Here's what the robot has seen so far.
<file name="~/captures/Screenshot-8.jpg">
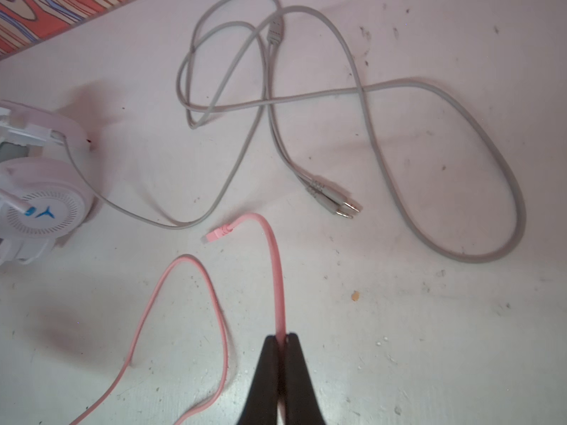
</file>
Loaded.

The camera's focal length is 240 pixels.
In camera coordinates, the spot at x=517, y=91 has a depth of 0.177 metres.
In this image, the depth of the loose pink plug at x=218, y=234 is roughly 0.245 metres.
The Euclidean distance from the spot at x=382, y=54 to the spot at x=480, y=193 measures 0.139 metres.
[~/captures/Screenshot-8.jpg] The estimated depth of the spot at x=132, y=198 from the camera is 0.295 metres.
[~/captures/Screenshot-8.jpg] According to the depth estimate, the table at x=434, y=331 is 0.172 metres from the camera.
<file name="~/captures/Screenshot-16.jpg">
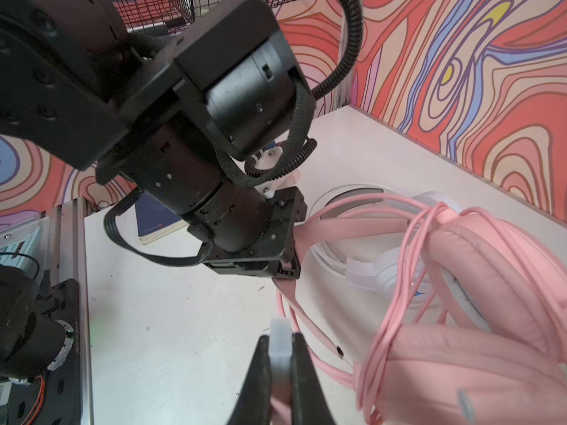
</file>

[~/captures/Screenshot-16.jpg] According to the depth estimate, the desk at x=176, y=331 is 0.331 metres from the camera.
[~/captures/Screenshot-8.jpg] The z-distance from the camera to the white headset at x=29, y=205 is 0.225 metres.
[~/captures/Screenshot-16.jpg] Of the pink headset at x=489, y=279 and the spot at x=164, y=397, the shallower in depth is the pink headset at x=489, y=279.
